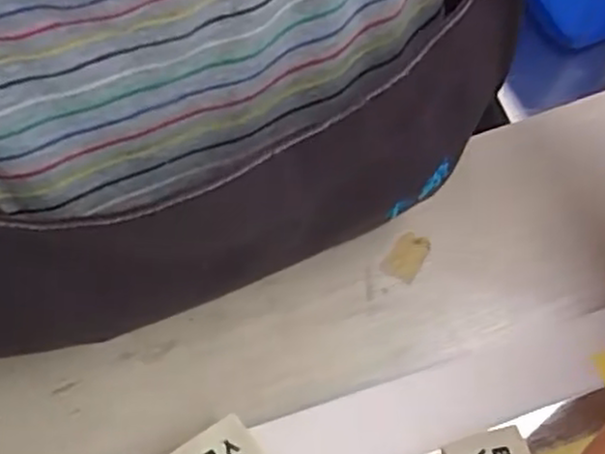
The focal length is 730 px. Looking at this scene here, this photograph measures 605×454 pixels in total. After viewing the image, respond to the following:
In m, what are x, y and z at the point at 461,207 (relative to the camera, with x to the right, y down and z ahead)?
(0.083, -0.010, 0.389)

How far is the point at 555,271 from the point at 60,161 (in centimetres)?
24.6

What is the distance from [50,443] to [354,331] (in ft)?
0.500

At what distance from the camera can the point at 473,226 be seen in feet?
1.258

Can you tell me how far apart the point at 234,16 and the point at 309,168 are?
0.172 ft

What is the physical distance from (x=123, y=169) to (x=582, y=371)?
0.718ft

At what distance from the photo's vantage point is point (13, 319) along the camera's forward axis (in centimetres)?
27.1

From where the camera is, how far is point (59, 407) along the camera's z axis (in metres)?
0.332

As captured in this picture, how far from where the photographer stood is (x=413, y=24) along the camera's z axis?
0.260m

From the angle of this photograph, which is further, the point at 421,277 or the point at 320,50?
the point at 421,277

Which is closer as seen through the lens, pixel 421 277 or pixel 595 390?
pixel 595 390

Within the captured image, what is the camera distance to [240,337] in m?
0.350

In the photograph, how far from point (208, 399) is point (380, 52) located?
174 millimetres

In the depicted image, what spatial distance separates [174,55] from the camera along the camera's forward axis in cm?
24.0

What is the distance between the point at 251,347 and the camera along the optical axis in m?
0.348

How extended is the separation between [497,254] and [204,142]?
184 mm

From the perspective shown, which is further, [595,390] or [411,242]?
[411,242]

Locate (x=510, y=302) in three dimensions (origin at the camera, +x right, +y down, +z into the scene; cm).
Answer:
(10.2, 3.8, 35.9)

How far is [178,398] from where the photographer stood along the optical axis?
33.4 cm

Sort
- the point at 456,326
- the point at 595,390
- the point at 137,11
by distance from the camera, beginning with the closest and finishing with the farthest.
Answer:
1. the point at 137,11
2. the point at 595,390
3. the point at 456,326

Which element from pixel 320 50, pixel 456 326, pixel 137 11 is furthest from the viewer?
pixel 456 326

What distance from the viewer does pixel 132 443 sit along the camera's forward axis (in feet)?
1.066

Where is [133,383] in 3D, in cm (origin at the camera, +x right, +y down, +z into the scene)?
(-8.0, 7.4, 33.6)
